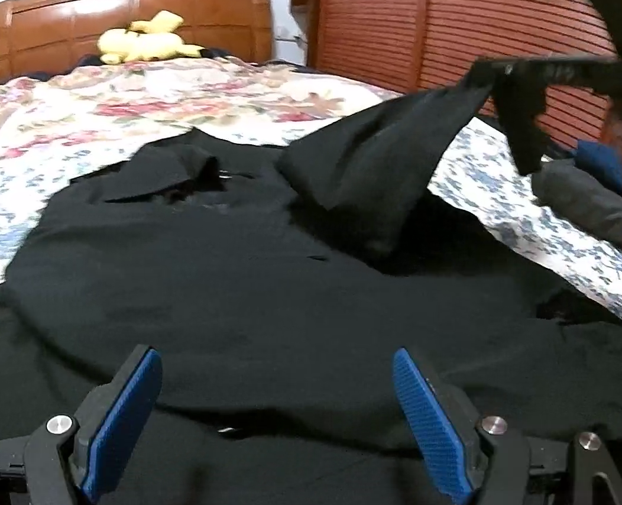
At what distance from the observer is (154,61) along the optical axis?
1261 mm

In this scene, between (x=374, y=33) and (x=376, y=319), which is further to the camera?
(x=374, y=33)

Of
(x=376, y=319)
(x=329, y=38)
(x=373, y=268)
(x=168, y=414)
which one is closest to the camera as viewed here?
(x=168, y=414)

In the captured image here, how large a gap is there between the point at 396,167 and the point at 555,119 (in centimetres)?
74.6

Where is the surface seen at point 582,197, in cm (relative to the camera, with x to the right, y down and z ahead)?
(38.3, -7.9, 40.5)

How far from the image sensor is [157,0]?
4.358 feet

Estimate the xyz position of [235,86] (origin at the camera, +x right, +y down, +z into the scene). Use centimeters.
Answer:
(-24.4, -55.7, 111.8)

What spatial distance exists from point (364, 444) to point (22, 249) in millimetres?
300

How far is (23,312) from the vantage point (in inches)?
7.35

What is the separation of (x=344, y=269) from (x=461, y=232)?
0.150m

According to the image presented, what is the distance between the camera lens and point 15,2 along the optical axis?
0.953m

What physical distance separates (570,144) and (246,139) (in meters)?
0.746

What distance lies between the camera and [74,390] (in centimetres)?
16.3

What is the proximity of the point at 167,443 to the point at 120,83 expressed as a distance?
1349mm

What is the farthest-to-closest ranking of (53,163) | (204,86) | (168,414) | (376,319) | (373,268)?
(204,86) → (53,163) → (373,268) → (376,319) → (168,414)

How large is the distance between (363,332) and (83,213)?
11.09 inches

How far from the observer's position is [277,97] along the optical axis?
94.5cm

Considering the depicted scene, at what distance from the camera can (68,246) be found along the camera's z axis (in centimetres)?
25.0

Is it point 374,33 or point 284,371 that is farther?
point 374,33

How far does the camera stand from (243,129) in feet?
2.151

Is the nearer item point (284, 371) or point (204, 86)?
point (284, 371)

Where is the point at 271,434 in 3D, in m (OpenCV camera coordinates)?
(-0.018, 0.089, 0.163)

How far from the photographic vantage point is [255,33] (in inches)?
65.47
